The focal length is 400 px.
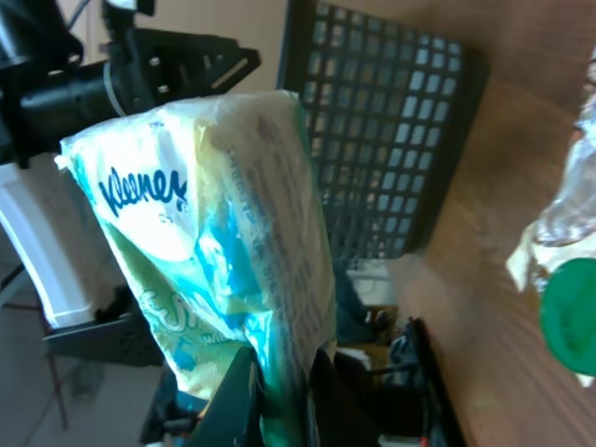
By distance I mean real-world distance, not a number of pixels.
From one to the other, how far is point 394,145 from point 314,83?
0.144 m

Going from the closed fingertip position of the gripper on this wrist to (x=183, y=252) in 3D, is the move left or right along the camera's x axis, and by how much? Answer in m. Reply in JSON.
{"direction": "left", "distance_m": 0.023}

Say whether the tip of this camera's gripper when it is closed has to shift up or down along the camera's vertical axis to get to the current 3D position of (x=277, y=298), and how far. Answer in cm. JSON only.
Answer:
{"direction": "up", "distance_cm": 2.0}

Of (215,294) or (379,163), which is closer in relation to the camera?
(215,294)

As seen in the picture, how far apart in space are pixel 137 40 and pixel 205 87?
66 mm

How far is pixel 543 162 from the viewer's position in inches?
15.66

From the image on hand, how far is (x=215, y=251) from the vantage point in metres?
0.077

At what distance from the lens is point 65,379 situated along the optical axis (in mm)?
4041

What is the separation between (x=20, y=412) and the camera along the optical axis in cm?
368.5

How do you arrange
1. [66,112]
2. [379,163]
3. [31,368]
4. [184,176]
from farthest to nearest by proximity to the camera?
[31,368] → [379,163] → [66,112] → [184,176]

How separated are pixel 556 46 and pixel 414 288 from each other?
0.397 metres

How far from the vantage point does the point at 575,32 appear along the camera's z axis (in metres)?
0.380

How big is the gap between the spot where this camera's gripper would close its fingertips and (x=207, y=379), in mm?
27

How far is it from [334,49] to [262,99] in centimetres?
46.1

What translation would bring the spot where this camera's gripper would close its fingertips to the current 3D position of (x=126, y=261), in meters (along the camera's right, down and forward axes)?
(-0.041, -0.025, 0.002)

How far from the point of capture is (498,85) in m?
0.504

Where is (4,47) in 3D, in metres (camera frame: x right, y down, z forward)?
(-0.260, -0.156, 0.351)

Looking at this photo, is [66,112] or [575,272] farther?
[66,112]

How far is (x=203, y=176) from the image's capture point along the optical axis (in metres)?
0.072

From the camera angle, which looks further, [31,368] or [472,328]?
[31,368]

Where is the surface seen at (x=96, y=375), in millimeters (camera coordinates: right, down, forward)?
(-2079, 1566, 4112)

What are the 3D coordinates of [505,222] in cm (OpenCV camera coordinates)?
(23.0, -0.1, 44.6)

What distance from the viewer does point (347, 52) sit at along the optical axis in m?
0.499

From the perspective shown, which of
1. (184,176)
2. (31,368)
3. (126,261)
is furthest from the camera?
(31,368)

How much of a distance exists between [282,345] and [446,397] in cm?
51.3

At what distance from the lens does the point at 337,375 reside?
0.078 metres

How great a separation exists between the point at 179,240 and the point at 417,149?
1.782 feet
